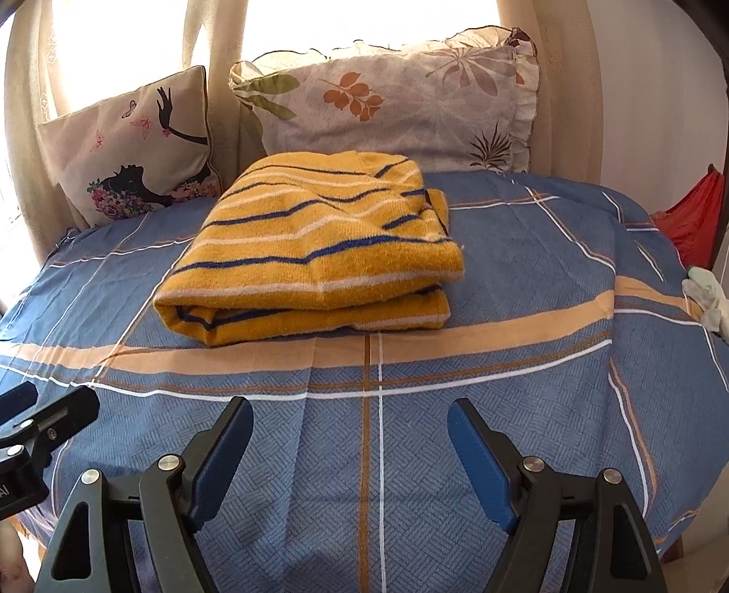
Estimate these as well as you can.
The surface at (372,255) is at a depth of 6.3 in.
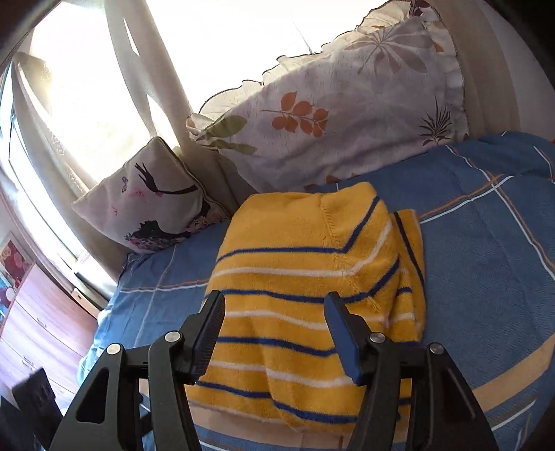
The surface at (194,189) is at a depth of 15.6 in.
